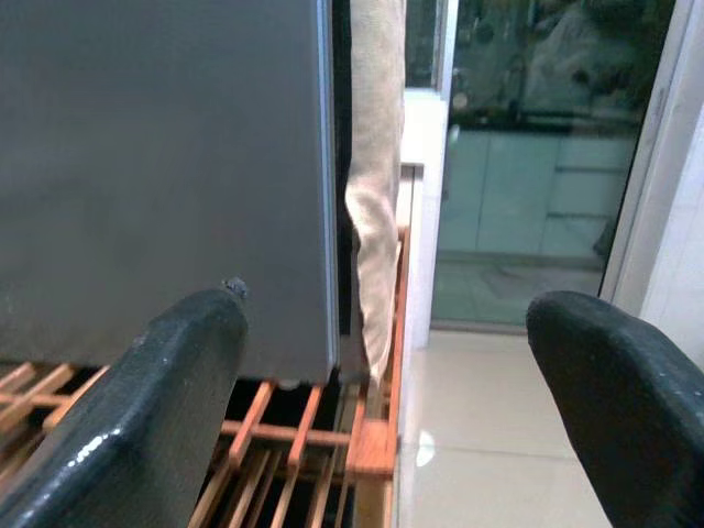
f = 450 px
(1) Report the depth value at the point at (x=428, y=23).
Solution: That's 1055 millimetres.
(2) Report the depth value at the point at (x=171, y=46).
Solution: That's 258 millimetres.
(3) Report the depth value at the point at (x=226, y=398).
Solution: That's 85 millimetres.
(4) Report the depth value at the point at (x=431, y=459).
Solution: That's 1038 millimetres.
